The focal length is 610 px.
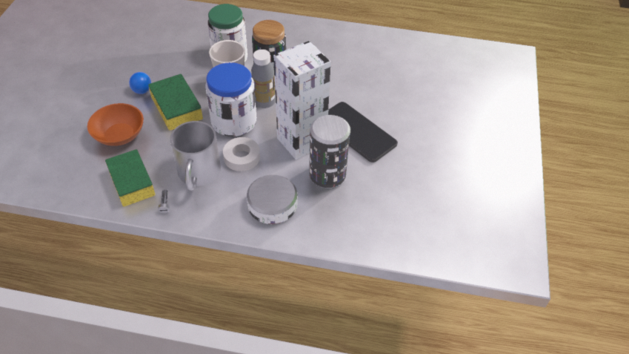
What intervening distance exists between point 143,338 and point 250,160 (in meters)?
0.509

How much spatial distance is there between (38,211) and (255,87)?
1.448 ft

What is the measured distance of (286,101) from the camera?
1.036 m

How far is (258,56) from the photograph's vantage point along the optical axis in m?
1.123

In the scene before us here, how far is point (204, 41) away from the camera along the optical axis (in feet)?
4.362

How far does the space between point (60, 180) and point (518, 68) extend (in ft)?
3.063

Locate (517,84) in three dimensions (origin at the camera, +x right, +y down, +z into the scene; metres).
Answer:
(0.418, -0.189, 1.259)

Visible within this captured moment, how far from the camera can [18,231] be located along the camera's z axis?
2.094m

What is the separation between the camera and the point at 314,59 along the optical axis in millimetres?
991

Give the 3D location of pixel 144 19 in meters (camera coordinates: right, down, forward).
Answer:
(-0.381, -0.353, 1.374)

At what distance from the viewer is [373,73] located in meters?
1.274

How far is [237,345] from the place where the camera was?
23.89 inches

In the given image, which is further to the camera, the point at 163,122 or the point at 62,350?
the point at 163,122

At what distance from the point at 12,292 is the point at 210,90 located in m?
0.539

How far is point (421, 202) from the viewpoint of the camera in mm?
1061

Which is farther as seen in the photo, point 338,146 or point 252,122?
point 252,122

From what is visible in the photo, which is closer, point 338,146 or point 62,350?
point 62,350
